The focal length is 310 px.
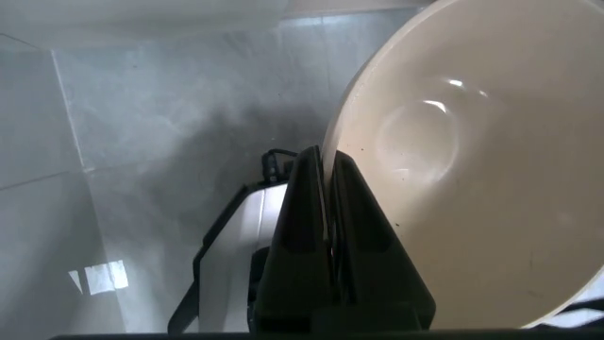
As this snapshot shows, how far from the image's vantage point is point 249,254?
19.78 inches

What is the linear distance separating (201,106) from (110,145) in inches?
8.07

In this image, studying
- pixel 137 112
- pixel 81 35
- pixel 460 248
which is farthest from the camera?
pixel 137 112

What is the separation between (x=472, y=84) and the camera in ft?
0.52

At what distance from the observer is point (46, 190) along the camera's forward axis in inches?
20.66

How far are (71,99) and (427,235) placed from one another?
71.8cm

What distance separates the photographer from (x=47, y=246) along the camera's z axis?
50.6 centimetres

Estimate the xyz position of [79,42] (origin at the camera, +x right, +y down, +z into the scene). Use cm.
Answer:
(-37.0, -21.8, 51.2)

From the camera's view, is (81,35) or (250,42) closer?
(81,35)

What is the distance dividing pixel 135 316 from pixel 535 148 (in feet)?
2.72

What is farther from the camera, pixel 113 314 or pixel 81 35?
pixel 113 314

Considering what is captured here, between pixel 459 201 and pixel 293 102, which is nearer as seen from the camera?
pixel 459 201

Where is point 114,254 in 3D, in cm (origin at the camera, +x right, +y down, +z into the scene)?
(-41.2, 18.2, 67.7)

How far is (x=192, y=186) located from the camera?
0.69 metres

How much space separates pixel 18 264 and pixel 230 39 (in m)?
0.55

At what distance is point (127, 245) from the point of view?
0.68 meters

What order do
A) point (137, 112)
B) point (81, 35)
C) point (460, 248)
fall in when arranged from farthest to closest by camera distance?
point (137, 112)
point (81, 35)
point (460, 248)

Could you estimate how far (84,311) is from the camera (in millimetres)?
585

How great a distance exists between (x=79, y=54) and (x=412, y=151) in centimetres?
70.4

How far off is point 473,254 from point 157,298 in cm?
74.6

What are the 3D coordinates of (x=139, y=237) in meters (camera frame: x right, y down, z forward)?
(-0.359, 0.145, 0.683)

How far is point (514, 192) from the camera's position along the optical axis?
6.43 inches

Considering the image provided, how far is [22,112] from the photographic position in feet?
1.62
